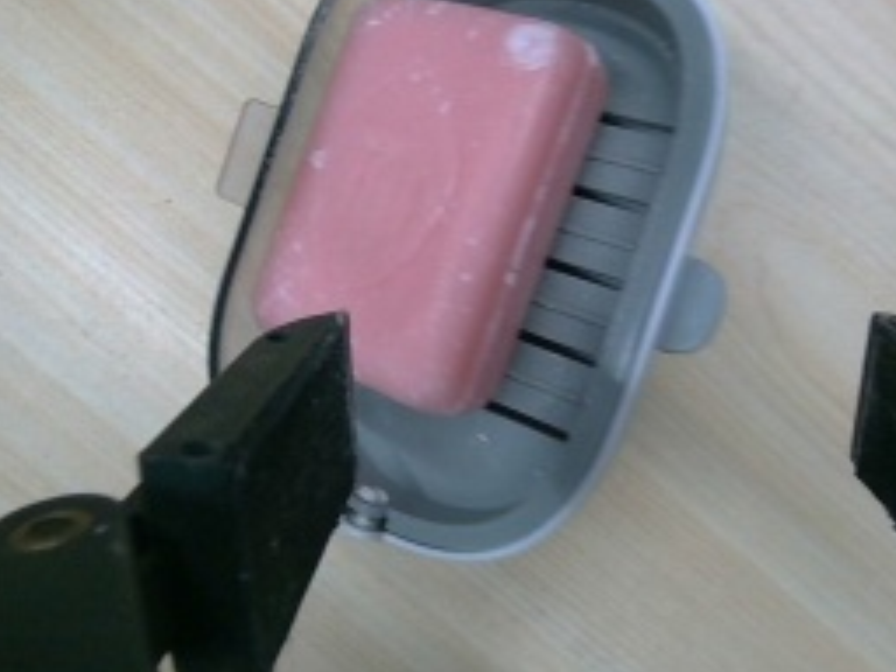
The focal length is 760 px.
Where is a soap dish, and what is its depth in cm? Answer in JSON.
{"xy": [477, 477], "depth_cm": 17.1}
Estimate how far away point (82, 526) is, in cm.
6.4
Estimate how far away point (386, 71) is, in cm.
16.4
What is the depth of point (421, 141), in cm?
16.1
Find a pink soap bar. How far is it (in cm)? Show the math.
Pixel: (463, 106)
Edge pixels: (360, 380), (496, 12)
Apparent span = √((496 − 360)² + (380 − 12)²) = 392 px
Actual span ≈ 8.2 cm
Distance from the camera = focal length × actual span / apparent span = 760 × 8.2 / 392 = 15.9 cm
